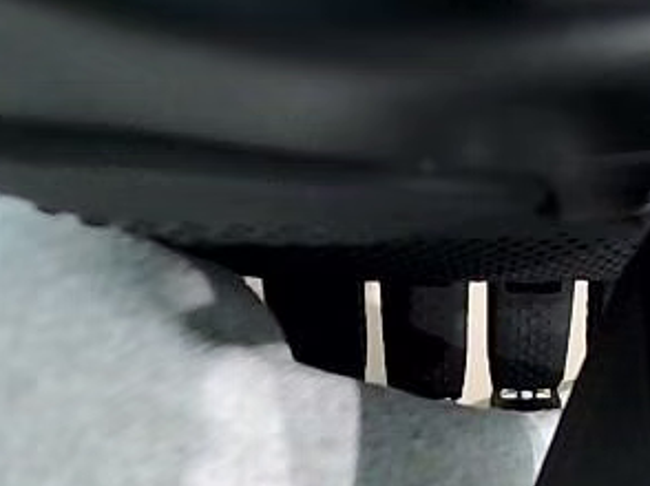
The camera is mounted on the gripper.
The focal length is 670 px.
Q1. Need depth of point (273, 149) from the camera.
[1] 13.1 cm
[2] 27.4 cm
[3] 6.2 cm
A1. 3

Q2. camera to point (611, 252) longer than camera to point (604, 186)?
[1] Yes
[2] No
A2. 1

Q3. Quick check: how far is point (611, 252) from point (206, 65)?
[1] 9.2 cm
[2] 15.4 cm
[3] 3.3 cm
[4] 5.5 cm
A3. 4

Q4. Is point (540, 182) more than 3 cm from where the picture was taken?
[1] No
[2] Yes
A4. 2

